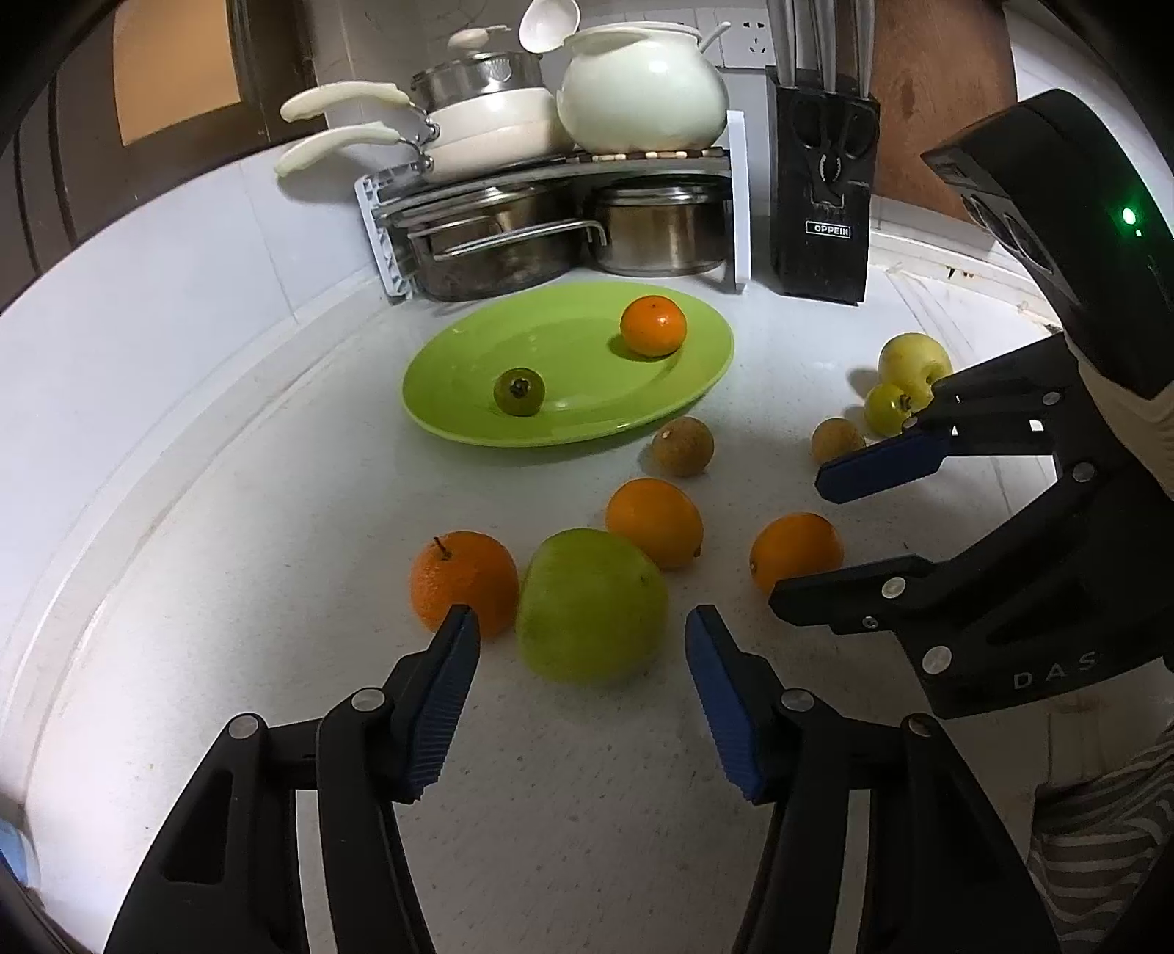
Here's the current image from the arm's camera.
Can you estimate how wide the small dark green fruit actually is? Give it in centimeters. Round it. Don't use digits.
three centimetres
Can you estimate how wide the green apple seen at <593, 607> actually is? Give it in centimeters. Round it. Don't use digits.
four centimetres
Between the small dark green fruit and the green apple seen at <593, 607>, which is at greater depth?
the small dark green fruit
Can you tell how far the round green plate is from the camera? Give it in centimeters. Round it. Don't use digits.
thirty-three centimetres
